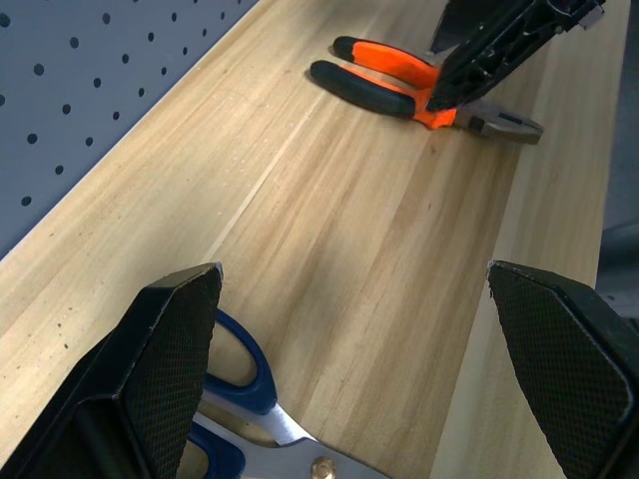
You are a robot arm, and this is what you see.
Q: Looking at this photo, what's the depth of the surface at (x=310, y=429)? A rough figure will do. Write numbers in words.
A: eighteen centimetres
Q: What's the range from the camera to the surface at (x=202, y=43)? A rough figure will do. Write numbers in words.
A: thirty-one centimetres
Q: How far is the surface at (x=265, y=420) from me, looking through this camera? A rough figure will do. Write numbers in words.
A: seventeen centimetres
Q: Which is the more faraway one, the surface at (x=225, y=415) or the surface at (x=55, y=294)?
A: the surface at (x=55, y=294)
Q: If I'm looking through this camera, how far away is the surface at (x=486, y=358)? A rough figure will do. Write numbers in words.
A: nineteen centimetres
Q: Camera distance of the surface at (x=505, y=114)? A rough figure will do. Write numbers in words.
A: twenty-five centimetres
